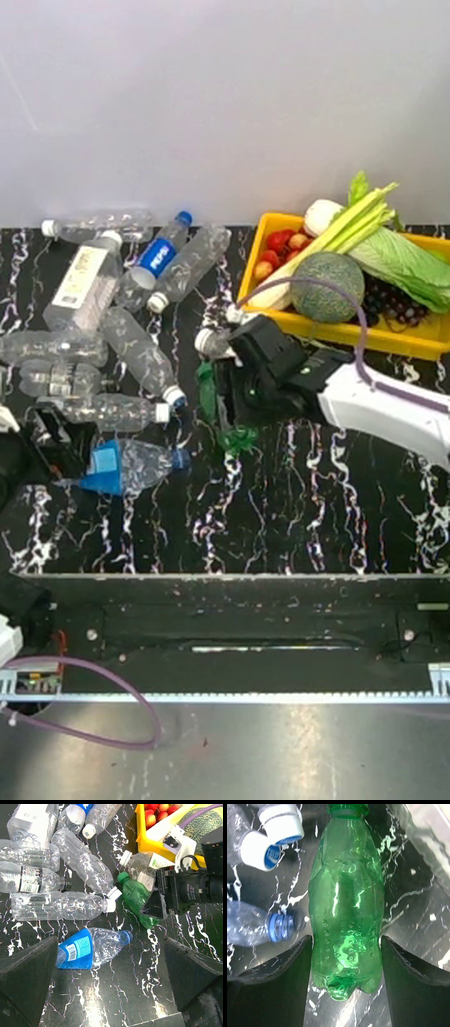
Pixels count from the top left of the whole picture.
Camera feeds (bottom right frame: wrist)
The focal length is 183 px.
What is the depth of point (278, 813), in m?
0.140
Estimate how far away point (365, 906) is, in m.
0.131
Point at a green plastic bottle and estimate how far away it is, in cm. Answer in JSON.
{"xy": [346, 911], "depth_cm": 12.9}
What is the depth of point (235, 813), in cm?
16.1
